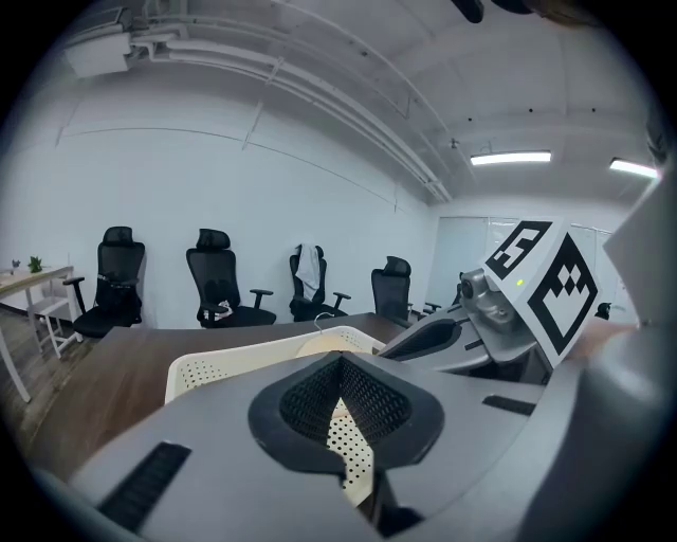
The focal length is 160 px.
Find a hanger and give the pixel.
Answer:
[314, 344]

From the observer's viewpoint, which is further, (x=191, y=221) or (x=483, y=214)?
(x=483, y=214)

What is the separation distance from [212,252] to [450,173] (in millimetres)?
4149

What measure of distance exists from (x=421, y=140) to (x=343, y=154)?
1733 mm

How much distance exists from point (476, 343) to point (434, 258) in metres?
3.738

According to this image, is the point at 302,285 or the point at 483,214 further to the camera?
the point at 483,214

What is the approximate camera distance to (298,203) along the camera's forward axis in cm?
171.9

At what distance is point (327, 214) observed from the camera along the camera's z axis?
194.1 cm

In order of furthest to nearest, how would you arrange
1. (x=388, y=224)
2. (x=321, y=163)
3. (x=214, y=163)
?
(x=388, y=224)
(x=321, y=163)
(x=214, y=163)

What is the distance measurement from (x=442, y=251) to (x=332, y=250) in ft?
8.301

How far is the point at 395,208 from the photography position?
264.8 cm

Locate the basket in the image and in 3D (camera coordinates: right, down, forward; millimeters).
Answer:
(211, 364), at (-197, 141, 190)

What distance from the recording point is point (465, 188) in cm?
262.3

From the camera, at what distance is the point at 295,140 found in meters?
1.535

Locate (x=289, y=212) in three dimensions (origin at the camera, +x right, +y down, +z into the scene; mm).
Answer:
(-546, -685, 1677)

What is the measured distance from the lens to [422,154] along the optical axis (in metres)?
2.521

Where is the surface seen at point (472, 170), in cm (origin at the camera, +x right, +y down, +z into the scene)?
(236.9, -182.4, 205.7)

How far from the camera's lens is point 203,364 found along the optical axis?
18.2 centimetres

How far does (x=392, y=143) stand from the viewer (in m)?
1.771
